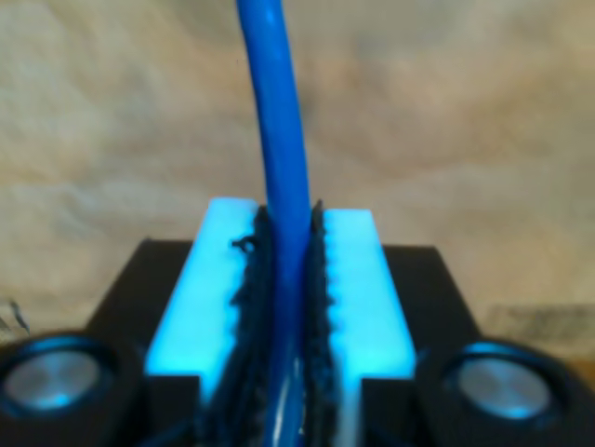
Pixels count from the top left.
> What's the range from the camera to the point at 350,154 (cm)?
28.4 cm.
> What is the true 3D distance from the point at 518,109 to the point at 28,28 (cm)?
22.1 cm.
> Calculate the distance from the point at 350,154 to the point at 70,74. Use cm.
13.4 cm.
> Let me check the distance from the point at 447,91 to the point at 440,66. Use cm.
1.4 cm.
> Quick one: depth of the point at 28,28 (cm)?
23.4 cm.
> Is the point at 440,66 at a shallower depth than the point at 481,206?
Yep.
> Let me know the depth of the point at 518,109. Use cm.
27.4 cm.
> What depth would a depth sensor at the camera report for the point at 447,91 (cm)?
26.5 cm.
